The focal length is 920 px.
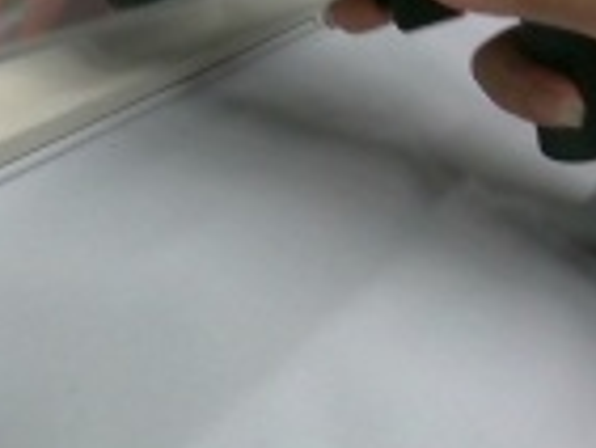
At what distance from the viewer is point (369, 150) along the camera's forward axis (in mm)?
309

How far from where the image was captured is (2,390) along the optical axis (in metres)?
0.186

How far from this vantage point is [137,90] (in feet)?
0.877

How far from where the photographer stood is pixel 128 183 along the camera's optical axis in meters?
0.250

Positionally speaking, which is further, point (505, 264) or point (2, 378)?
point (505, 264)

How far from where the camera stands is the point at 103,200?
241mm

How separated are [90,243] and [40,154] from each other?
0.032 meters

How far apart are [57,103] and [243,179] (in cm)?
6.0

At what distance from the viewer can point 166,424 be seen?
19.7 cm

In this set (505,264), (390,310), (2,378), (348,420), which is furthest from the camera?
(505,264)

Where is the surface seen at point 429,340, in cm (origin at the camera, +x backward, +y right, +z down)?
(-25.1, 3.3, 3.1)

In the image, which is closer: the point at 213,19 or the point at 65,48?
the point at 65,48

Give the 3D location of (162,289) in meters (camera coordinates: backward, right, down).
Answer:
(-0.226, -0.034, 0.016)

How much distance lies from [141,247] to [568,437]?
0.386ft

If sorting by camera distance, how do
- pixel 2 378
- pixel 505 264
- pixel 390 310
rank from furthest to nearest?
pixel 505 264 → pixel 390 310 → pixel 2 378

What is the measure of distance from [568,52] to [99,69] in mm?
128

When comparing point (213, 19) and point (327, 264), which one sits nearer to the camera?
point (327, 264)

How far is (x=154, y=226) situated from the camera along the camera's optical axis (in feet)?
0.792

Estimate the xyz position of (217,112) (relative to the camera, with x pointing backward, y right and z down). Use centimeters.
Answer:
(-29.1, -2.6, -3.6)

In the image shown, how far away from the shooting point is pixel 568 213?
1.068 ft

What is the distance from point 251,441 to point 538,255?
133 mm

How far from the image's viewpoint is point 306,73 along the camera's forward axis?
0.329 m

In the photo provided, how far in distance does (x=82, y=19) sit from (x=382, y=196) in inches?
4.17
